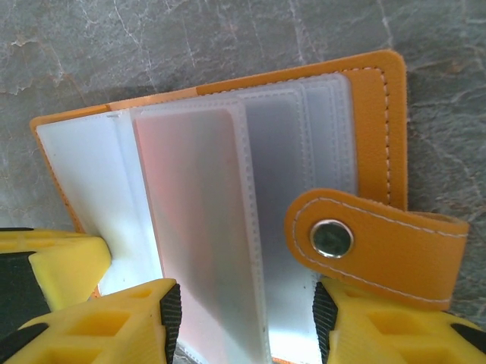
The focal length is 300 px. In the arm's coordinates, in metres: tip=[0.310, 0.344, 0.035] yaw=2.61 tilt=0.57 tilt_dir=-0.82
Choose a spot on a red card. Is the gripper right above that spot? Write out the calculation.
Red card: pixel (196, 227)
Where the gripper would land: (255, 282)
Error right in the picture ~ -0.024 m
Error up in the picture ~ 0.014 m
Picture right, in the arm's axes = (cos(yaw), sin(yaw)) = (cos(2.61), sin(2.61)) = (-0.862, 0.507)
Picture up, in the arm's axes = (-sin(yaw), cos(yaw)) = (-0.507, -0.862)
Move = error right * picture right + error up * picture up = -0.024 * (-0.862, 0.507) + 0.014 * (-0.507, -0.862) = (0.014, -0.024) m
Goal = tip + move = (0.310, 0.344) + (0.014, -0.024) = (0.324, 0.320) m
Distance to move = sqrt(0.014**2 + (-0.024)**2) = 0.028 m
Lined up (within 0.02 m)? 0.028 >= 0.02, so no
